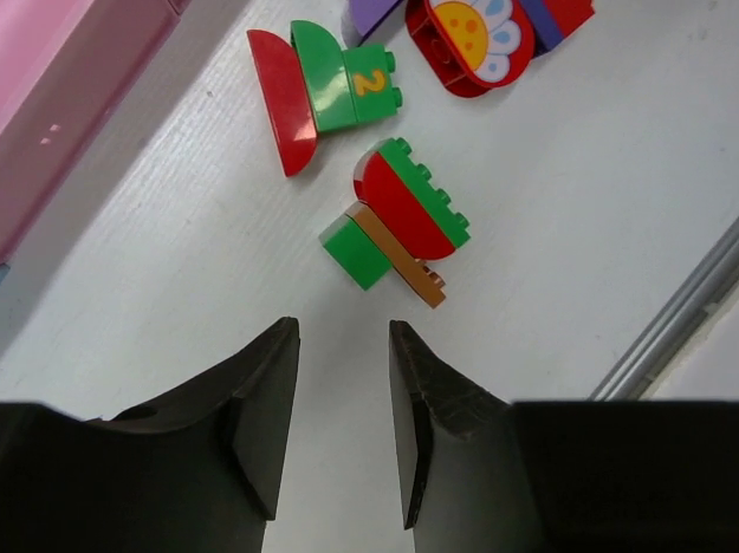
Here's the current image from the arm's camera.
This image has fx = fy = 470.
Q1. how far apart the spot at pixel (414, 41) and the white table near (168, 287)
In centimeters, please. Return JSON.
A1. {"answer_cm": 18.1}

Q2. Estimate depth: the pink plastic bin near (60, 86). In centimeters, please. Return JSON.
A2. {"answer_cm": 16.5}

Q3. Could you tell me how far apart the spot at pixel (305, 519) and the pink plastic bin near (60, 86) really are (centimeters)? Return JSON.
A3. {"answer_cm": 26.6}

